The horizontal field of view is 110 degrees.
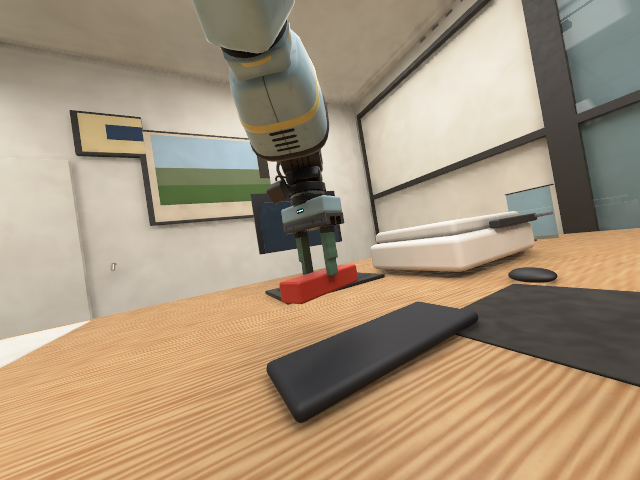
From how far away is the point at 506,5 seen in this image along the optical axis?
1807mm

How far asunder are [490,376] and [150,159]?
2850mm

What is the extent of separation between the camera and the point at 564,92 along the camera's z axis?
1.544 m

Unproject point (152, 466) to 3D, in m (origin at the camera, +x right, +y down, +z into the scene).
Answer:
(-0.172, 0.233, 0.231)

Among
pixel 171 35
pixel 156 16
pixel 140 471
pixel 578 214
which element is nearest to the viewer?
pixel 140 471

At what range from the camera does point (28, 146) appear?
1866mm

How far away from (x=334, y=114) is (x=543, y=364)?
3696mm

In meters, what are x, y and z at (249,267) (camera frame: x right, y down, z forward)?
(-0.816, 0.318, 2.598)

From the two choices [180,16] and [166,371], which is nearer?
[166,371]

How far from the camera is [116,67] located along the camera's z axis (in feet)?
7.185

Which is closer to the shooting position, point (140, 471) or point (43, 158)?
point (140, 471)

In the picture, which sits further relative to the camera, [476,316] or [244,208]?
[244,208]

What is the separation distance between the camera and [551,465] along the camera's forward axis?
0.574ft

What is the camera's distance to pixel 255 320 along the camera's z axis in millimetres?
685

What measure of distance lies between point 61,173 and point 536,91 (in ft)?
12.810

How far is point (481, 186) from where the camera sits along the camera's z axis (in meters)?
2.130

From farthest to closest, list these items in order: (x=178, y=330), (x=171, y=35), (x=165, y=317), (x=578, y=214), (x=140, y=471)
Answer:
(x=171, y=35) → (x=578, y=214) → (x=165, y=317) → (x=178, y=330) → (x=140, y=471)

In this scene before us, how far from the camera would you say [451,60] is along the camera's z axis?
87.24 inches

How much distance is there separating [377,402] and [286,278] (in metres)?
1.333

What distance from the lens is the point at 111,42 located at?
6.538ft

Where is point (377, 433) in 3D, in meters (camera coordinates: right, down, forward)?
(0.058, 0.196, 0.227)

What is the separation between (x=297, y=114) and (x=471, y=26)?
288.6cm

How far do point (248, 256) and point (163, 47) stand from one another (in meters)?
2.161
